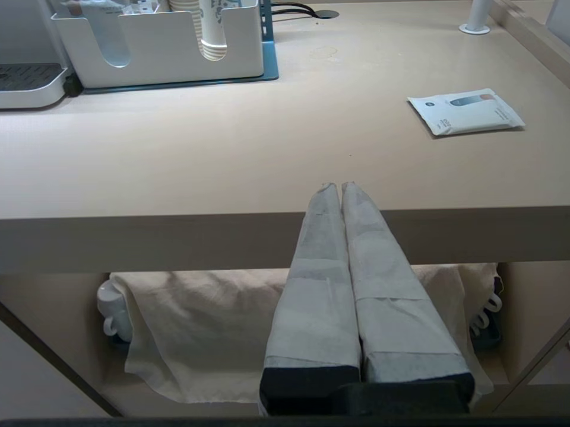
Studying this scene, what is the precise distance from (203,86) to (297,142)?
0.22 m

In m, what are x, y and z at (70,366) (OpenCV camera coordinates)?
(-0.378, 0.272, 0.698)

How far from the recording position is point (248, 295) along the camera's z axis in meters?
0.73

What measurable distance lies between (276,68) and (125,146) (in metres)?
0.28

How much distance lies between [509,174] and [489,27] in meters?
0.48

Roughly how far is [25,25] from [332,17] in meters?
0.55

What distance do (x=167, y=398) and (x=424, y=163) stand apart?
2.185 ft

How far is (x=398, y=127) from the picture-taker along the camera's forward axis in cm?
49.9

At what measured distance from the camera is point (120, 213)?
41.1 cm

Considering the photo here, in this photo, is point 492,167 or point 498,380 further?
point 498,380

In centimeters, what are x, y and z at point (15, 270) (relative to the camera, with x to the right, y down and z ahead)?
(-33.8, 7.2, 50.0)

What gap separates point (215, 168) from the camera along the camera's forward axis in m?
0.46

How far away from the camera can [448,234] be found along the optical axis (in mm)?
412

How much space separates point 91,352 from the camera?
0.75 meters

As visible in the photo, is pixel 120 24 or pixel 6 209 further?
pixel 120 24

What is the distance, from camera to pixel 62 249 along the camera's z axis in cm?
45.2

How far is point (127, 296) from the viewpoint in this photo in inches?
28.94

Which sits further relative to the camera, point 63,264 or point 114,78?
point 114,78

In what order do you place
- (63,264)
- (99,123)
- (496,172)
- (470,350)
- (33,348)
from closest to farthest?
(496,172)
(63,264)
(99,123)
(33,348)
(470,350)

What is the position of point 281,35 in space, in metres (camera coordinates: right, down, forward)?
(-0.006, -0.346, 0.752)

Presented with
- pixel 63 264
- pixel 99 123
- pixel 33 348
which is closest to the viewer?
pixel 63 264

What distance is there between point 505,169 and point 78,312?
2.363 feet

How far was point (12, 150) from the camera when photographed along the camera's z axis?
511 millimetres
